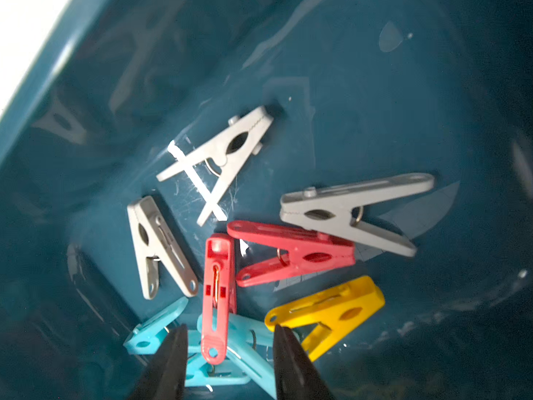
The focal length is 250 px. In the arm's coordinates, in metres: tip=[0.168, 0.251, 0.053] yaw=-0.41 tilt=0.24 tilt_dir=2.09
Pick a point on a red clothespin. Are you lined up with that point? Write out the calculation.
Red clothespin: pixel (216, 300)
Spot straight below the gripper: (245, 288)
Offset right in the image ≈ -0.013 m
Offset up in the image ≈ -0.002 m
Image right, in the arm's axes = (cos(yaw), sin(yaw)) = (cos(-0.41), sin(-0.41)) = (0.917, -0.399)
Image up, in the arm's axes = (-sin(yaw), cos(yaw)) = (0.399, 0.917)
Move = offset right × image right + offset up × image up = -0.013 × (0.917, -0.399) + (-0.002) × (0.399, 0.917) = (-0.013, 0.003) m
Goal = tip + move = (0.168, 0.251) + (-0.013, 0.003) = (0.155, 0.254) m
Distance to move = √((-0.013)² + 0.003²) = 0.013 m
Lined up (within 0.02 m)? 0.013 < 0.02, so yes
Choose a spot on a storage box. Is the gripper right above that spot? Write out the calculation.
Storage box: pixel (3, 172)
Spot straight below the gripper: (245, 288)
Offset right in the image ≈ -0.066 m
Offset up in the image ≈ 0.063 m
Image right, in the arm's axes = (cos(yaw), sin(yaw)) = (cos(-0.41), sin(-0.41)) = (0.917, -0.399)
Image up, in the arm's axes = (-sin(yaw), cos(yaw)) = (0.399, 0.917)
Move = offset right × image right + offset up × image up = -0.066 × (0.917, -0.399) + 0.063 × (0.399, 0.917) = (-0.035, 0.084) m
Goal = tip + move = (0.168, 0.251) + (-0.035, 0.084) = (0.133, 0.335) m
Distance to move = √((-0.035)² + 0.084²) = 0.091 m
Lined up (within 0.02 m)? 0.091 ≥ 0.02, so no
